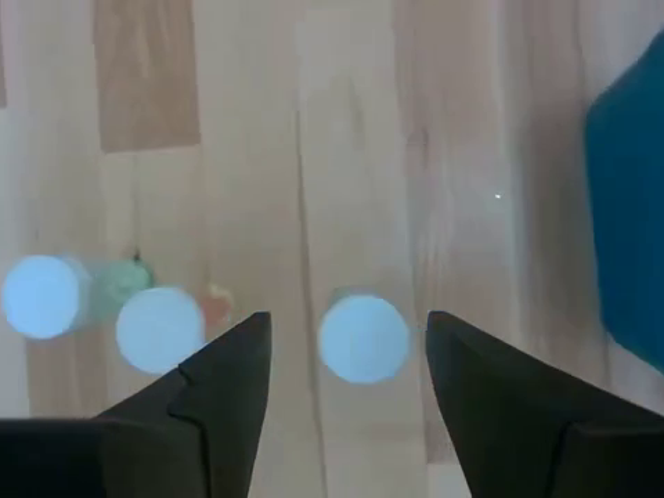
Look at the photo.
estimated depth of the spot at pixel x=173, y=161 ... 7.7 in
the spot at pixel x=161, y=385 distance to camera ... 2.6 in
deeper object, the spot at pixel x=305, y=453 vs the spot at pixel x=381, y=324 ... The spot at pixel x=305, y=453
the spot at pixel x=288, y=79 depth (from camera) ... 7.8 in
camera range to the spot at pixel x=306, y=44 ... 7.8 in
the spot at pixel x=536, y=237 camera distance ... 7.7 in
